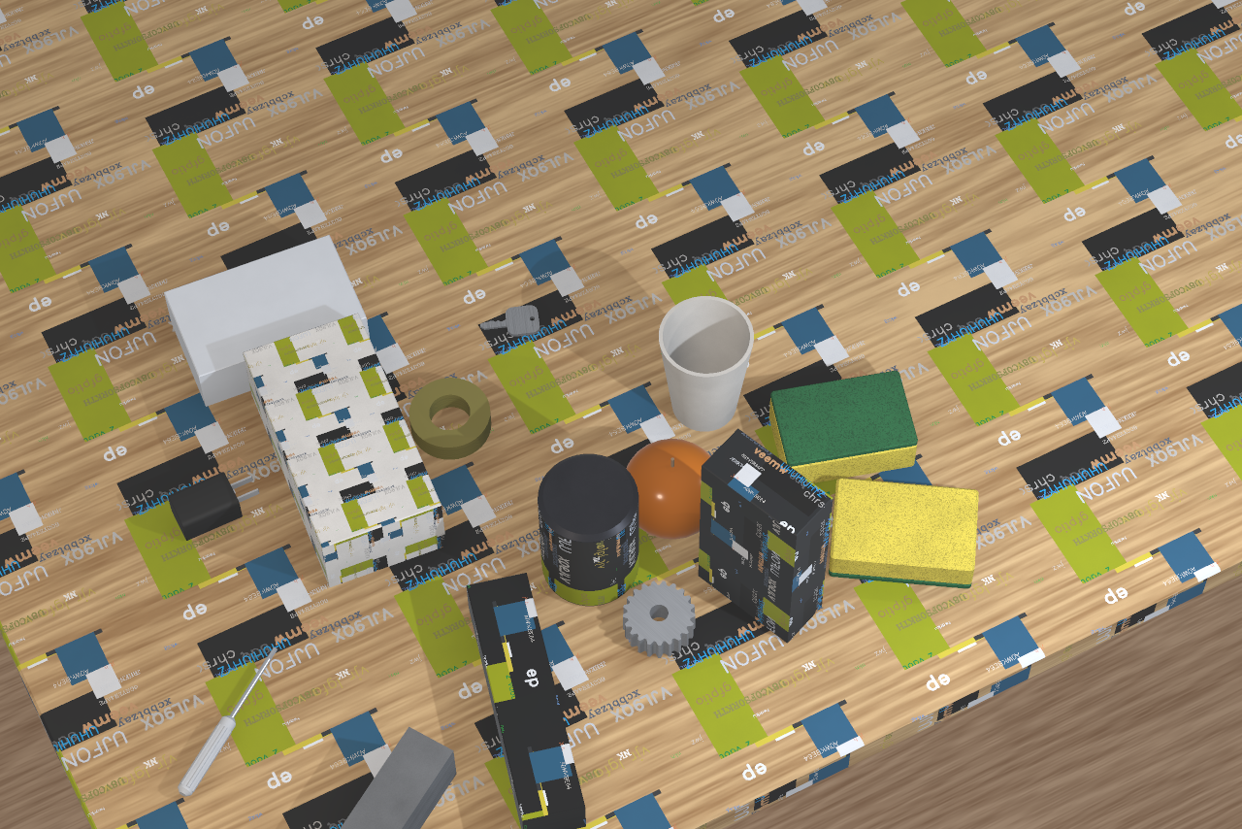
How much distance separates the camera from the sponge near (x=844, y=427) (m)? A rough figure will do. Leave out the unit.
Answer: 2.4
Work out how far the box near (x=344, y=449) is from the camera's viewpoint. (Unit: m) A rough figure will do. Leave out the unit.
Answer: 2.3
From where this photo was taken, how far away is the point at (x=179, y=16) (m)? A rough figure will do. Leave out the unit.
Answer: 2.6
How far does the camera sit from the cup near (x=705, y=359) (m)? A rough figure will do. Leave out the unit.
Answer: 2.4
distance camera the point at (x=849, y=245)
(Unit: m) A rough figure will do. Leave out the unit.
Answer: 2.5
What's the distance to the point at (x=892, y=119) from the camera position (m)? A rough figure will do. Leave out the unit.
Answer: 2.6
